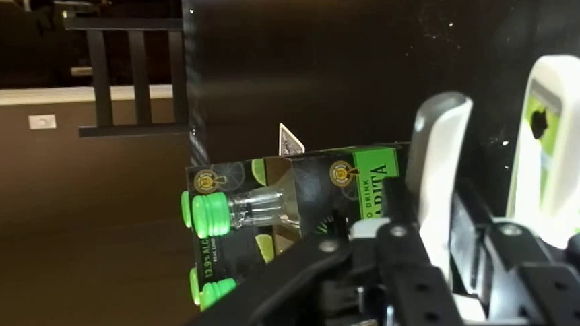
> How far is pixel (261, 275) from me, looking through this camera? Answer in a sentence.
Pixel (261, 275) sits 11.1cm from the camera.
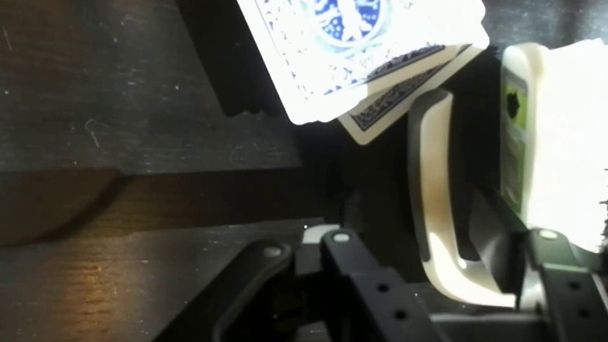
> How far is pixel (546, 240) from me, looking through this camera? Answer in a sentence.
Pixel (546, 240) sits 12.0cm from the camera.
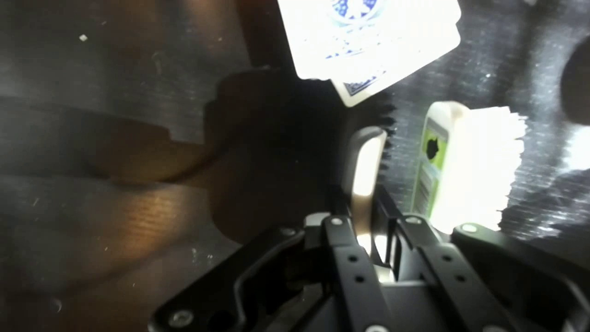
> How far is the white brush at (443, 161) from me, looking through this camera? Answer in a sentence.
The white brush at (443, 161) sits 15.1cm from the camera.
